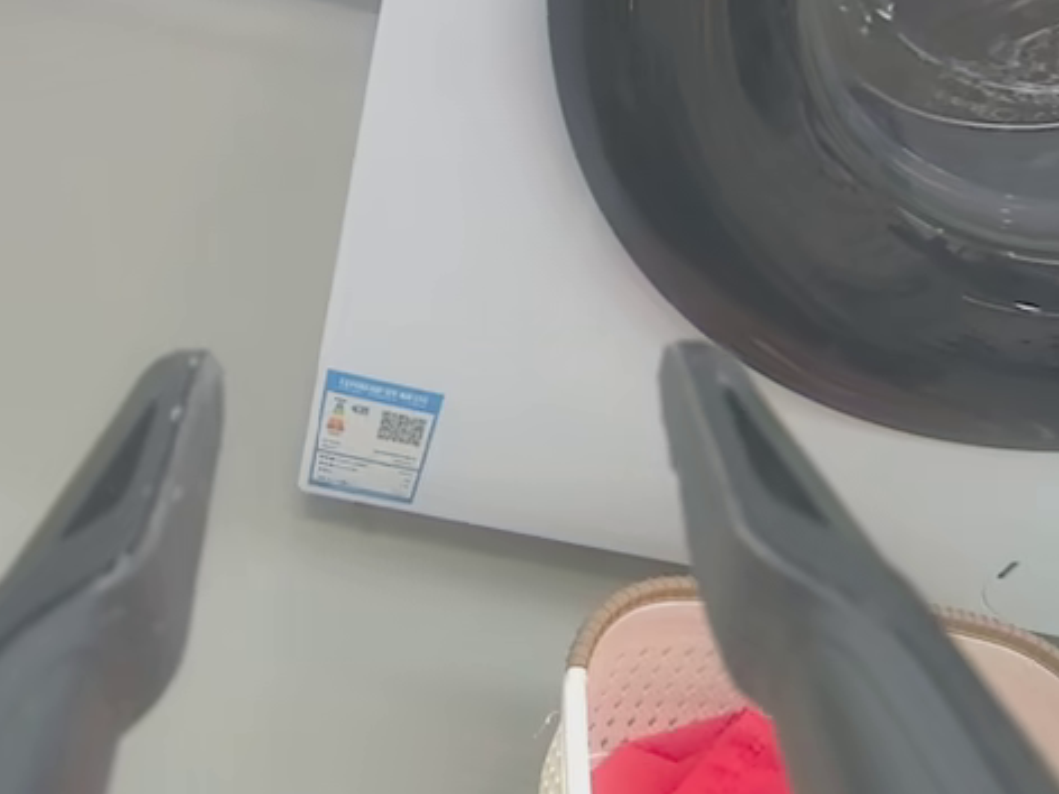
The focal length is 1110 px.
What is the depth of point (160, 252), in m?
0.881
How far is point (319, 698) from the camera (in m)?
0.634
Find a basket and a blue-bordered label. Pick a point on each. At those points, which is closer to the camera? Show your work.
Basket: at (647, 682), depth ≈ 58.9 cm
Blue-bordered label: at (378, 425), depth ≈ 65.2 cm
Compare the depths: 58.9 < 65.2
Closer: basket
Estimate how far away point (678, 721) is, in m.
0.626
